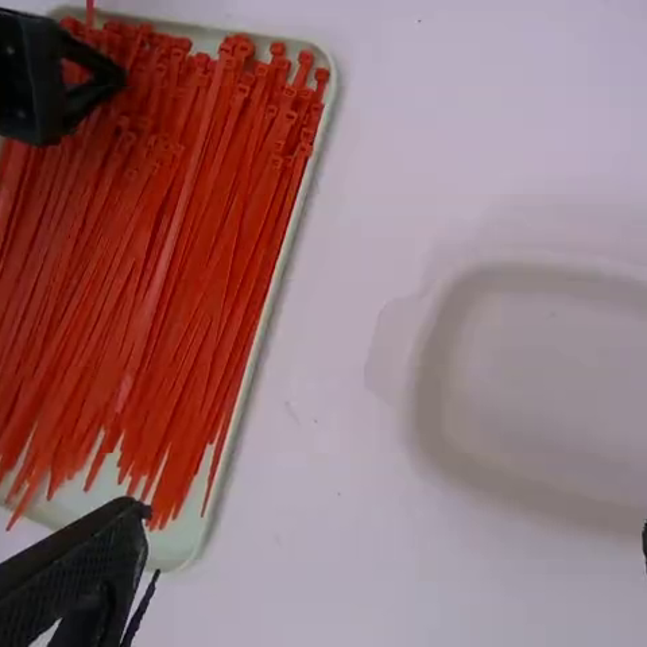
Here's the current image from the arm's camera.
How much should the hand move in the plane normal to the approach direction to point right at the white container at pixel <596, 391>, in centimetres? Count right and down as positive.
(+11.7, +9.5)

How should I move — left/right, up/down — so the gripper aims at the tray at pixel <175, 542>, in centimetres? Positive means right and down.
(-15.0, +21.3)

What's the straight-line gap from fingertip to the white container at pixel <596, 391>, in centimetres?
24.5

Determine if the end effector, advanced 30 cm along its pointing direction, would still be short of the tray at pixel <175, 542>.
nope

